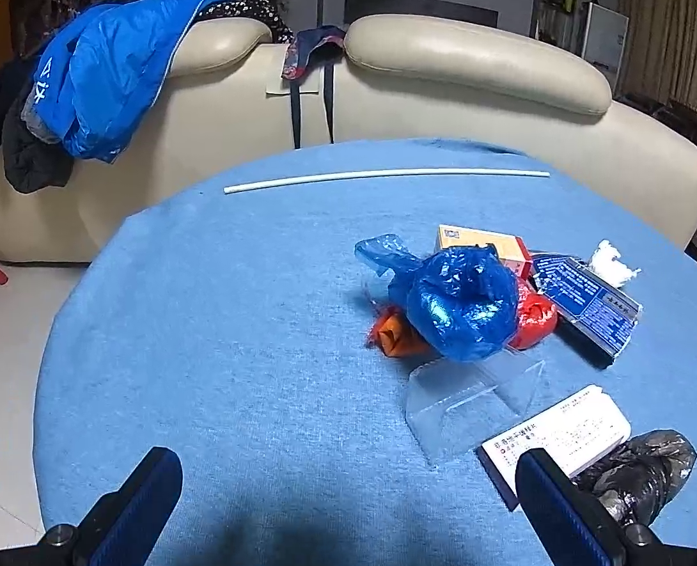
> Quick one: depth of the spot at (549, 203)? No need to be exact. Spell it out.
Twenty-one inches
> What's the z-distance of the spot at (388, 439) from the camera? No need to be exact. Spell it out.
Nine inches
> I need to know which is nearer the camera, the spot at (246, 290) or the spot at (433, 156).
The spot at (246, 290)
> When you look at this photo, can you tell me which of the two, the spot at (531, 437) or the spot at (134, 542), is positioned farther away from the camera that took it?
The spot at (531, 437)
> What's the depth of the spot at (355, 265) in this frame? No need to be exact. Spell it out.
Fourteen inches
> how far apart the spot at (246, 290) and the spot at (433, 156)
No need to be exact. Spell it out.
Seventeen inches
